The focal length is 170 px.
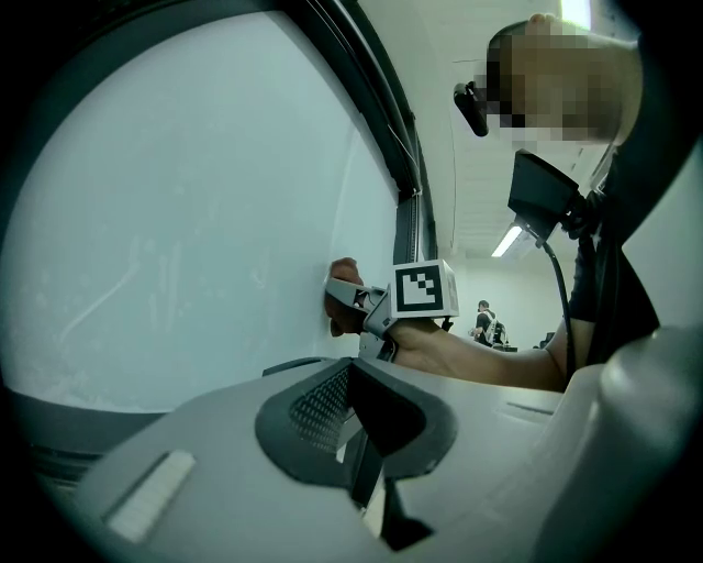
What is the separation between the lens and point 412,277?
0.615 feet

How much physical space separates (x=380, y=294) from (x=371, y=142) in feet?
1.821

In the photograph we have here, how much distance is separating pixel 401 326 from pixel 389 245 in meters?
0.487

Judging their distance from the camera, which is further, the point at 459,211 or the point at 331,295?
the point at 459,211

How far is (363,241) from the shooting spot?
433mm

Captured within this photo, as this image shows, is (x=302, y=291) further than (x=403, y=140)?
No

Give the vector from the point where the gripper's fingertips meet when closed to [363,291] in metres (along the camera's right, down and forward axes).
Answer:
(0.006, -0.036, 0.123)

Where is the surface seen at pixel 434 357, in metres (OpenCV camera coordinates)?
(0.098, 0.096, 0.179)

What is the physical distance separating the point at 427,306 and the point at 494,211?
9.705 ft

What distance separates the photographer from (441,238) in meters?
2.943

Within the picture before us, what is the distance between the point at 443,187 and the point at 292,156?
213.4cm

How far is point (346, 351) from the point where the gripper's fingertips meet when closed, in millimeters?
293

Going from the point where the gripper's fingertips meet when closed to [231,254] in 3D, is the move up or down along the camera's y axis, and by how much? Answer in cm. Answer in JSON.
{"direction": "up", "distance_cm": 8.1}

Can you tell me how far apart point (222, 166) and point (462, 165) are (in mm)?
2120

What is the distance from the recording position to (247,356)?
0.172 m

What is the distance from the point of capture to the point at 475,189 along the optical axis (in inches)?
67.38

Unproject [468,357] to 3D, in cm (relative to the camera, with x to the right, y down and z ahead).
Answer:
(14.2, 9.7, 17.0)

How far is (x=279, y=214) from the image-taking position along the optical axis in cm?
21.0

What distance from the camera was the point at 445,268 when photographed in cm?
17.7

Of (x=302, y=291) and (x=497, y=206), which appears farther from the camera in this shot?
(x=497, y=206)

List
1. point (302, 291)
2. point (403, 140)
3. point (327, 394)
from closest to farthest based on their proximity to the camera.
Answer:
point (327, 394)
point (302, 291)
point (403, 140)

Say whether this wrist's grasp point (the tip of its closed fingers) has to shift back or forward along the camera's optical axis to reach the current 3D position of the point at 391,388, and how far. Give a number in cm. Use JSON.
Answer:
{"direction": "back", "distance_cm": 4.0}

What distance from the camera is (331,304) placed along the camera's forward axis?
0.281 metres

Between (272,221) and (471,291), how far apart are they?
4.052m

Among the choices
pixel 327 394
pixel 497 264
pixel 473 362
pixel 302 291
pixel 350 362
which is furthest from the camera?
pixel 497 264

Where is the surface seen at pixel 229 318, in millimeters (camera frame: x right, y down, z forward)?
(-137, 43, 156)

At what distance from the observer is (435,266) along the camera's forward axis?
0.180 meters
